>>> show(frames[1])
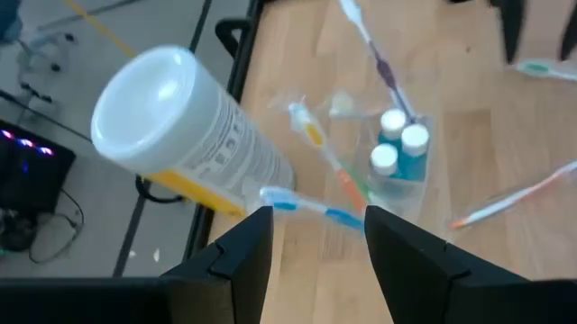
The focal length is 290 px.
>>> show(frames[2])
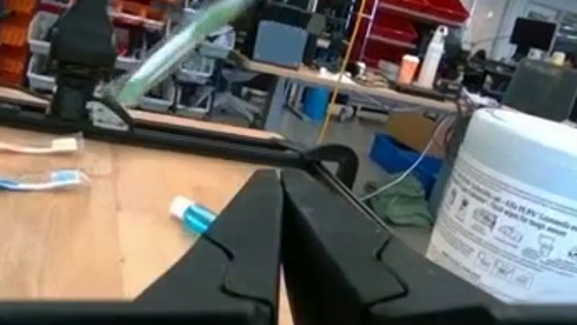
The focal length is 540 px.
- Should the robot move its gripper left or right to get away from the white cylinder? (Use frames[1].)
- right
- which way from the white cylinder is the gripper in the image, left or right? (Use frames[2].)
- left
